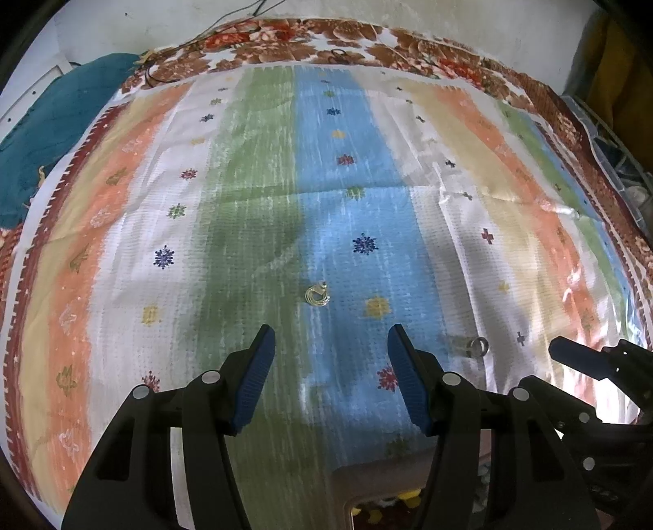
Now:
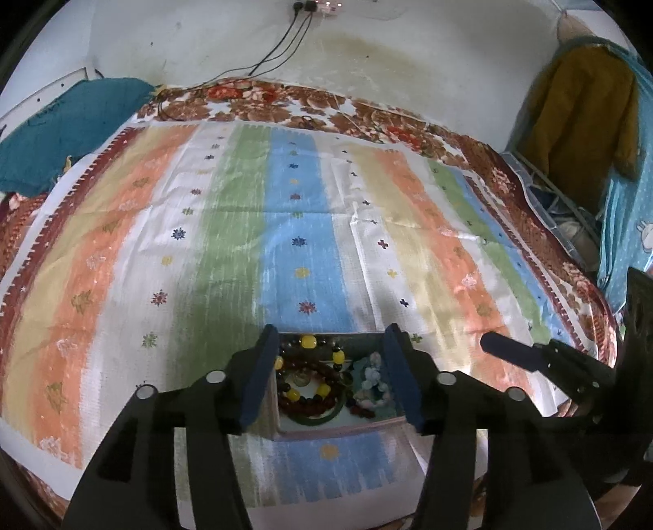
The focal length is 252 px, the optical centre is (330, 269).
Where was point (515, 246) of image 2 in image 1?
[599, 217]
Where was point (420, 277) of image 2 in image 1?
[532, 286]
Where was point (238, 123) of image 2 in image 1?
[247, 67]
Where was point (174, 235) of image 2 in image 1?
[158, 261]
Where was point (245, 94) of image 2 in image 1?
[252, 36]
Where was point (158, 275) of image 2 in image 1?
[141, 346]
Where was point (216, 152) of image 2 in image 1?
[217, 109]
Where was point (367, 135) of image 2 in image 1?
[418, 69]
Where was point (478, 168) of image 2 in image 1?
[544, 113]
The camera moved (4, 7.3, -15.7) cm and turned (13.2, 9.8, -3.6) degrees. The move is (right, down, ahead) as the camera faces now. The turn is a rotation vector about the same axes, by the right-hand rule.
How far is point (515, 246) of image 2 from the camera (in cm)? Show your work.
Same point in image 1: (599, 217)
Lens distortion: too large to triangulate
Depth ≈ 61.1 cm
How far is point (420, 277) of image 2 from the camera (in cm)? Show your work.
Same point in image 1: (532, 286)
Lens distortion: too large to triangulate
Depth ≈ 39.9 cm
